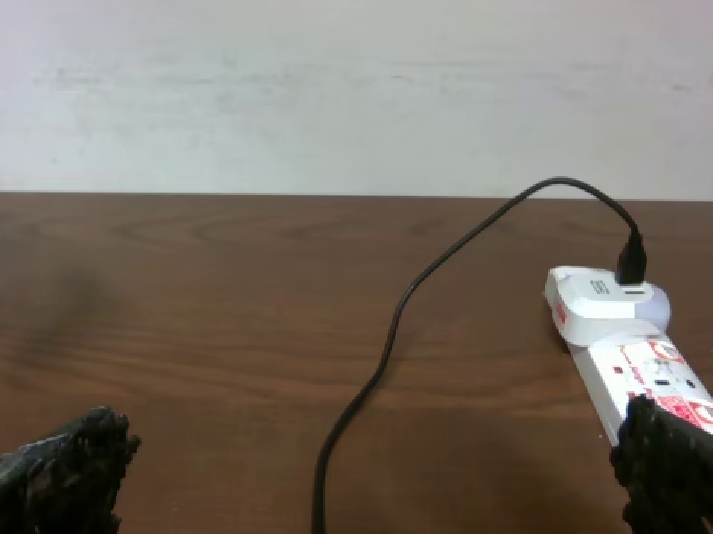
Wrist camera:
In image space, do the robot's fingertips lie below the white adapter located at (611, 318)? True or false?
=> True
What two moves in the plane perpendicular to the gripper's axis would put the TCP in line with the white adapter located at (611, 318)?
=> Right by 16.1 centimeters and down by 9.0 centimeters
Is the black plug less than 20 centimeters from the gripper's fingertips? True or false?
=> False
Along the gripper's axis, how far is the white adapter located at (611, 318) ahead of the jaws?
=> 20.8 centimeters
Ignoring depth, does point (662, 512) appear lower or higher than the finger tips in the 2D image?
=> Lower
